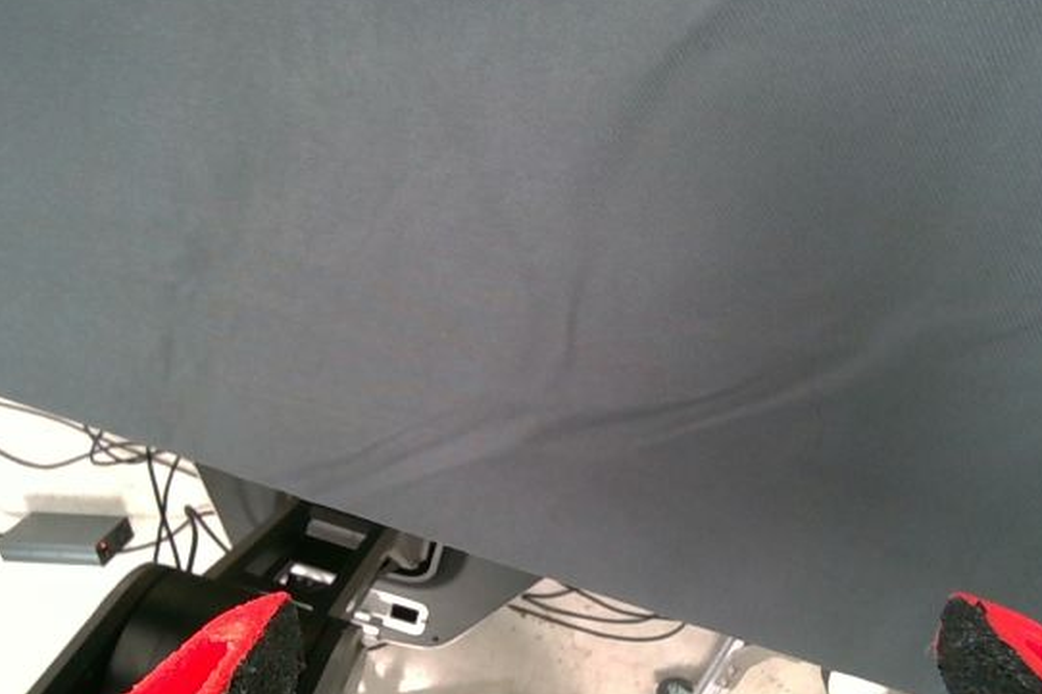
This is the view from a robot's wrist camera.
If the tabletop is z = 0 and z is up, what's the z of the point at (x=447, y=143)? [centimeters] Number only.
0
